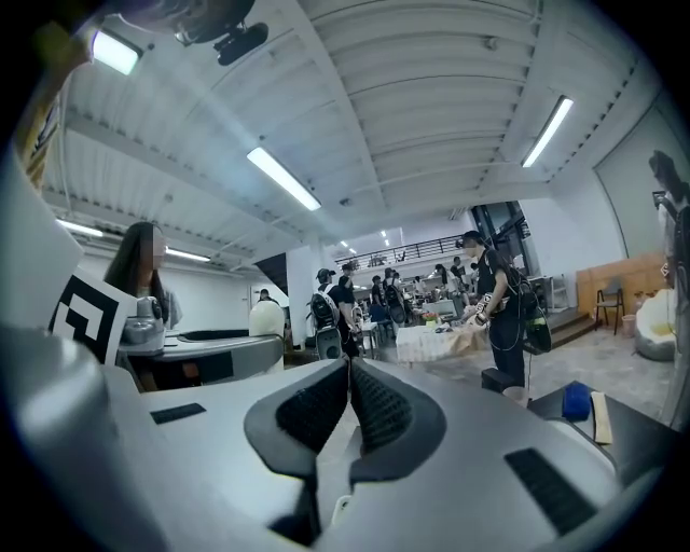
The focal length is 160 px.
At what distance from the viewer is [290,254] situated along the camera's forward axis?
153.61 inches

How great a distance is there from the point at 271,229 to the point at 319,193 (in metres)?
1.299

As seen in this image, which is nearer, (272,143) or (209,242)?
(272,143)

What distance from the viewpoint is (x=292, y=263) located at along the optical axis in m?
3.876

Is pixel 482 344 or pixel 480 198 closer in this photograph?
pixel 482 344

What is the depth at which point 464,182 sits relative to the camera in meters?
2.319

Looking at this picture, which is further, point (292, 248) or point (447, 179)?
point (292, 248)

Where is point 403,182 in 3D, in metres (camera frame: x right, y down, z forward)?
(0.883, -1.535, 2.343)

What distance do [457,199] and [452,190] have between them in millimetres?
216

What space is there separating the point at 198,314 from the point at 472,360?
6.330 m

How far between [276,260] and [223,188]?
102.39 inches

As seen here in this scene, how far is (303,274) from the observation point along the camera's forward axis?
3.814 metres

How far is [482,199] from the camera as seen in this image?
8.040 ft

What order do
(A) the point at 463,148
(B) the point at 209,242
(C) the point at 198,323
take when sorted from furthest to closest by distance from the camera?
(C) the point at 198,323
(B) the point at 209,242
(A) the point at 463,148

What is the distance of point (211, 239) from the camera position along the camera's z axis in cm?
300.6

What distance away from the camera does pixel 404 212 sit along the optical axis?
2879mm

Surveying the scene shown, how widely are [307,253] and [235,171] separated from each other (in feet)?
7.783

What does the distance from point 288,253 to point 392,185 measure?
2838mm

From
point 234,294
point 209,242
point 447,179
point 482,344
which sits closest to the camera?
point 482,344

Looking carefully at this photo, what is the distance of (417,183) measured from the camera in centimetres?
237.4

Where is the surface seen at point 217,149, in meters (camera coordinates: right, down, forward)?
(-1.462, -1.428, 1.229)

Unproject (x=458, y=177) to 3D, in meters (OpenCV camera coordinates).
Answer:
(1.847, -1.693, 2.186)

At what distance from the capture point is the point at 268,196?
7.387ft
